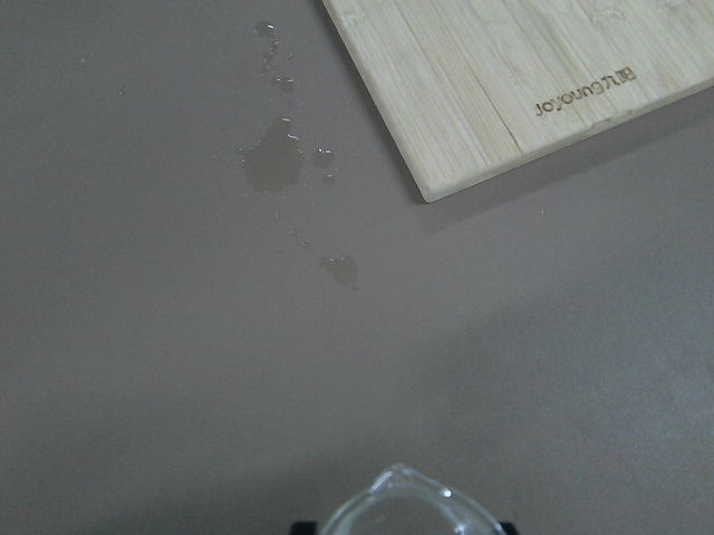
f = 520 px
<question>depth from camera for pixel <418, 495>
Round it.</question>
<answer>Looks like 0.27 metres.</answer>
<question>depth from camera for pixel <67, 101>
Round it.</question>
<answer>Looks like 0.37 metres.</answer>
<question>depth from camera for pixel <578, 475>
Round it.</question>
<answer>Looks like 0.27 metres.</answer>
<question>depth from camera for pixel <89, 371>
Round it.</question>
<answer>Looks like 0.31 metres.</answer>
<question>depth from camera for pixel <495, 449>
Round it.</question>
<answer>Looks like 0.28 metres.</answer>
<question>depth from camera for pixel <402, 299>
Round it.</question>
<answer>Looks like 0.31 metres.</answer>
